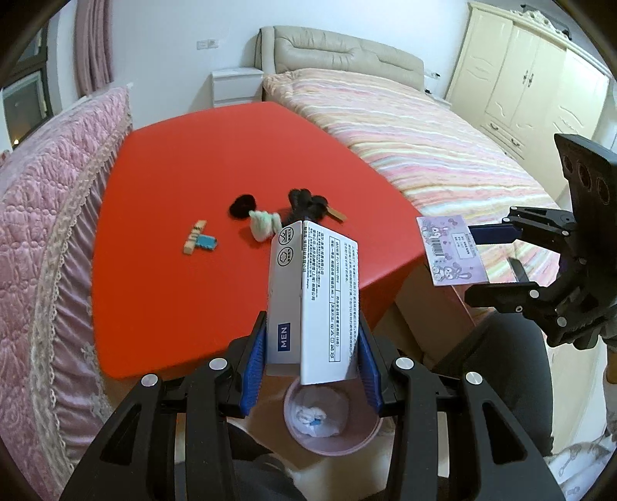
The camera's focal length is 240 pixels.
(1) What's the 3D distance the spot at pixel (163, 181) to the spot at pixel (474, 330), in millimetres? A rough figure will do.
Solution: ~631 mm
(2) What is the distance between the camera and the spot at pixel (158, 360), in millimetres? A rough figure will do.
Solution: ~189 mm
(3) Calculate the distance from the spot at pixel (432, 272) to the spot at pixel (180, 217). (in millimetres) A rough figure will do.
Solution: ~326 mm
(4) Could you estimate how far the spot at pixel (208, 292) is from the camera, in millimetres? A rough figure will do.
Solution: ~246 mm
